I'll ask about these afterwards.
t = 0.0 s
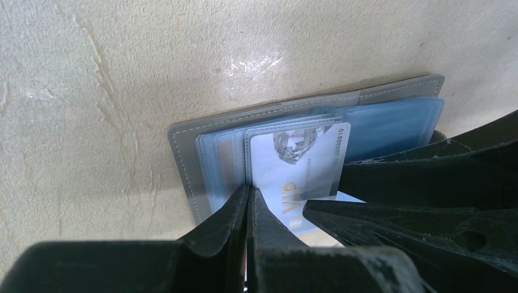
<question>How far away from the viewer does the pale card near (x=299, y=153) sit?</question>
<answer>0.144 metres</answer>
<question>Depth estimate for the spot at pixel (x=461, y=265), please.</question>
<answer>0.110 metres</answer>
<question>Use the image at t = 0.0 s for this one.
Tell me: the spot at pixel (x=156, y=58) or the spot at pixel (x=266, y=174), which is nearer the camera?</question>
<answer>the spot at pixel (x=156, y=58)</answer>
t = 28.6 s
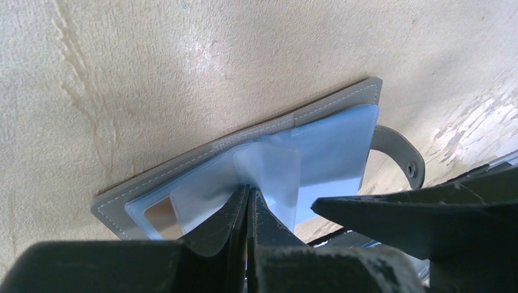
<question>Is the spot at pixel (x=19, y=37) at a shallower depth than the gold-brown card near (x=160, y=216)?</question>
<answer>yes</answer>
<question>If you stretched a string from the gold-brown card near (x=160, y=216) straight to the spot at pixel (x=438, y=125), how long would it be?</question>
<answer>0.241 metres</answer>
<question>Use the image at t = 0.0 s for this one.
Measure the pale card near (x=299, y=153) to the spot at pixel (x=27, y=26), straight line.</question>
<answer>0.122 metres</answer>
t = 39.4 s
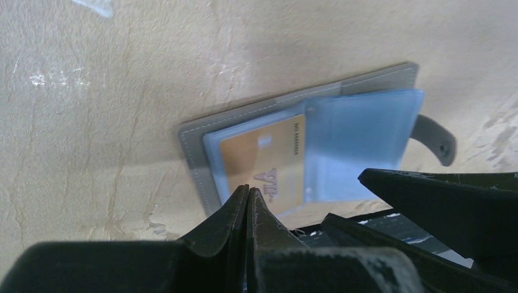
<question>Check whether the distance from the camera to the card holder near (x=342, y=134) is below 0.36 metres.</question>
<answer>yes</answer>
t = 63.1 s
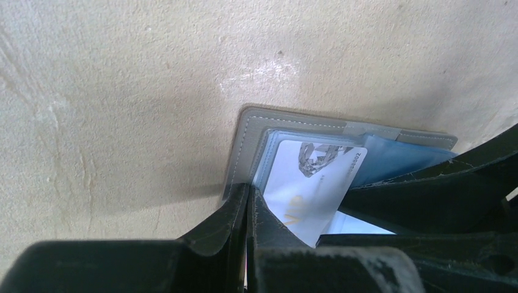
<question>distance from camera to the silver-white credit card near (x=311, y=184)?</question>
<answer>0.160 metres</answer>
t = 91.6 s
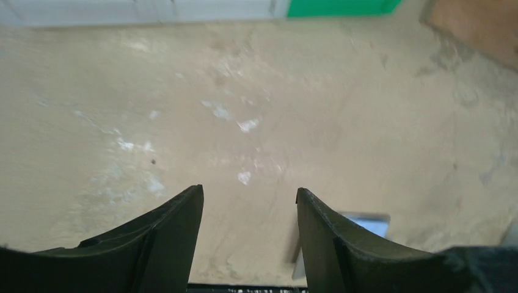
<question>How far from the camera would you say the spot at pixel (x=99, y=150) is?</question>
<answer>0.292 metres</answer>
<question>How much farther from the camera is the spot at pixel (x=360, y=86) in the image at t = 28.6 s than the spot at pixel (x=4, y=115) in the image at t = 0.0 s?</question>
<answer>0.050 metres</answer>
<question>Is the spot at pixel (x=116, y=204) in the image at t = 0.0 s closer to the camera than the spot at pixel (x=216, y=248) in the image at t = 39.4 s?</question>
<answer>no</answer>
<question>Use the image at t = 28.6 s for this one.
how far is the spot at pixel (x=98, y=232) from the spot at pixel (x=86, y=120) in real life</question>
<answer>0.064 metres</answer>
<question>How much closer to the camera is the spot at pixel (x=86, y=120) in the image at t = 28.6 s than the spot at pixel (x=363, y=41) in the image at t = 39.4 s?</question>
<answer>0.060 metres</answer>
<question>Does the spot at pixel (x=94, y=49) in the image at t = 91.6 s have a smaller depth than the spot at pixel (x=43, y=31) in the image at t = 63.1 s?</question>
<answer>no</answer>
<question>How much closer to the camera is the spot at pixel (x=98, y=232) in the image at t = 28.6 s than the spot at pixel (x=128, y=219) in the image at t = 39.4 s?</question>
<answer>0.044 metres</answer>
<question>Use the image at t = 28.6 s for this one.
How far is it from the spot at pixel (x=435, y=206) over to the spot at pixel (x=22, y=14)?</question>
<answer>0.163 metres</answer>
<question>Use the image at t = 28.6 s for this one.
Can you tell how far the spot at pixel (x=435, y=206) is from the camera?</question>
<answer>0.118 metres</answer>
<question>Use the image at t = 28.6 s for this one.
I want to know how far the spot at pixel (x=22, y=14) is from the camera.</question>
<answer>0.070 metres</answer>
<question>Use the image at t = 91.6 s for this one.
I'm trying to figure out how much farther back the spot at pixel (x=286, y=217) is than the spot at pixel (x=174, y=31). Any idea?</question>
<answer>0.111 metres</answer>
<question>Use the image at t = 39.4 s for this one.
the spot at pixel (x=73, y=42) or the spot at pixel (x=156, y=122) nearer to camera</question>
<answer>the spot at pixel (x=73, y=42)</answer>
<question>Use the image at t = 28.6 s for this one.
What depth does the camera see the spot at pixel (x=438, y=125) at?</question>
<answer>0.235 metres</answer>
